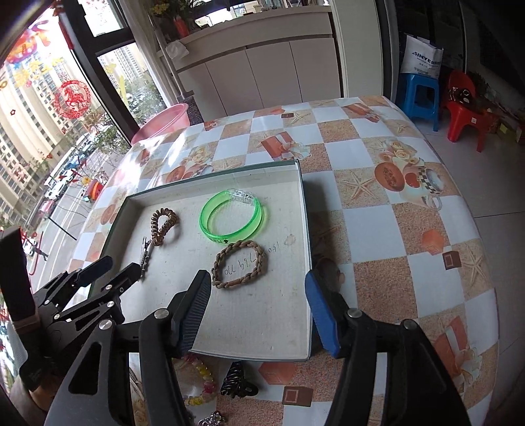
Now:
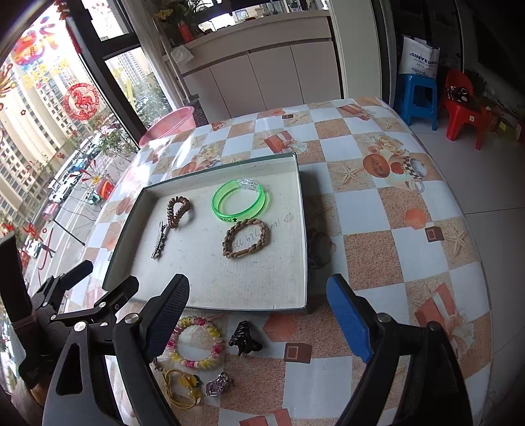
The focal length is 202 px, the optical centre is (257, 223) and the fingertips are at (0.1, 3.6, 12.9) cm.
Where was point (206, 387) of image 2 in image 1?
[198, 424]
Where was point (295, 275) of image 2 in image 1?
[297, 312]
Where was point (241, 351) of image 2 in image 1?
[235, 394]
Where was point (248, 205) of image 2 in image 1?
[242, 223]
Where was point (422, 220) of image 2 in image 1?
[440, 243]
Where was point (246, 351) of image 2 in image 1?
[240, 396]
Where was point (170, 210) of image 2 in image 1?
[154, 225]
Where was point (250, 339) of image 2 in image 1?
[244, 381]
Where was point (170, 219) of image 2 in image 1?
[154, 235]
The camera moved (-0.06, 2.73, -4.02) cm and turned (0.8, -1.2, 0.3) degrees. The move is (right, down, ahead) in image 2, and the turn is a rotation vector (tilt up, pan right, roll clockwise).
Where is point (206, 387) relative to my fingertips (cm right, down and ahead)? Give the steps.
Match in image 1: (198, 424)
Lens distortion: too large to triangulate
Depth by eye ≈ 15.4 cm
Right of the camera ≈ -5.3 cm
Down from the camera ≈ 17.0 cm
Offset = (right, down, depth) - fingertips = (-5.3, 17.0, 15.4) - (0.1, 3.6, 12.9) = (-5.4, 13.4, 2.5) cm
Is that point where the fingertips would close? no
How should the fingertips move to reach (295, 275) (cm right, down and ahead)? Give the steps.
Match in image 1: (297, 312)
Lens distortion: too large to triangulate
Depth by eye ≈ 20.5 cm
Right of the camera ≈ 4.1 cm
Down from the camera ≈ 5.4 cm
Offset = (right, down, depth) - fingertips = (4.1, 5.4, 20.5) - (0.1, 3.6, 12.9) = (4.0, 1.8, 7.6) cm
Is that point where the fingertips would close? no
